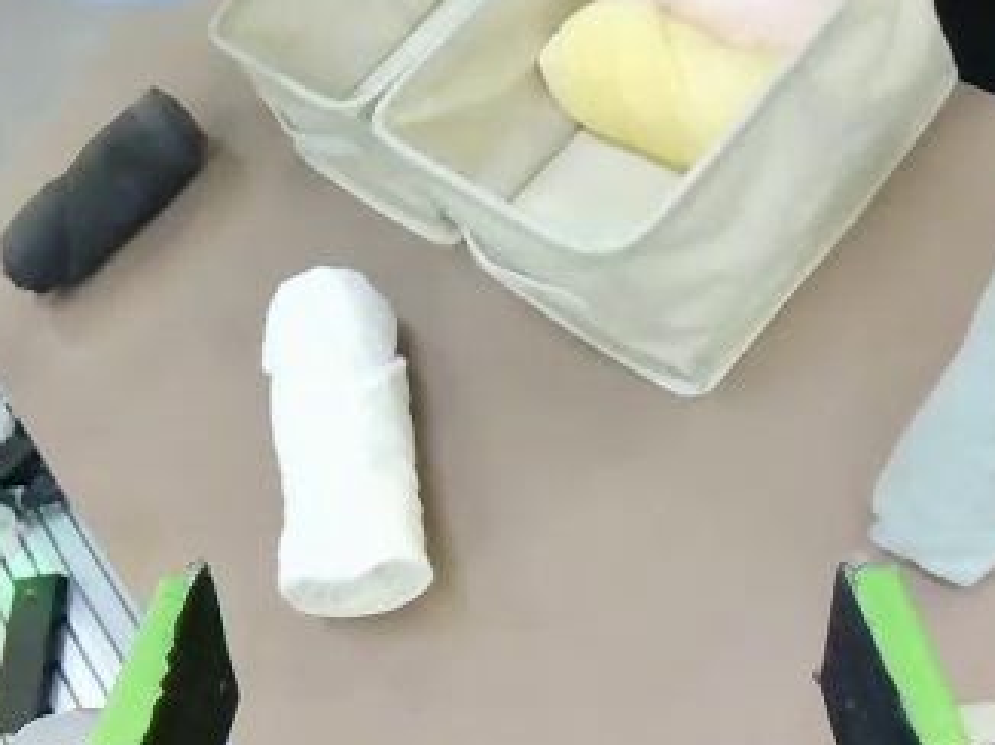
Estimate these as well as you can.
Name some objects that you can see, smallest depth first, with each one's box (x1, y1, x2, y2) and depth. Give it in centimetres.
1. white rolled towel: [262, 269, 433, 617]; 61.4 cm
2. dark gray rolled cloth: [0, 89, 208, 293]; 89.3 cm

